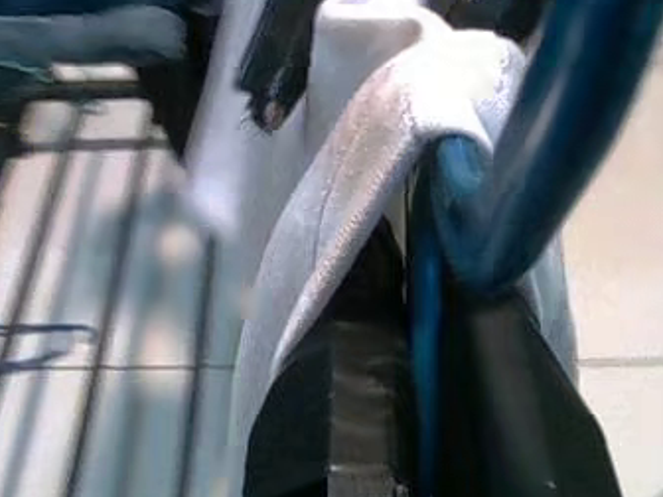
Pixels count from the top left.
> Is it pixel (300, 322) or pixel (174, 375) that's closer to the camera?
Pixel (300, 322)
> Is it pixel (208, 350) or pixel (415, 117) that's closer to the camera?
Pixel (415, 117)
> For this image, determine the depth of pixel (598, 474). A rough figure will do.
About 7cm
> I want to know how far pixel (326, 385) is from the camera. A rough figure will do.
About 7cm
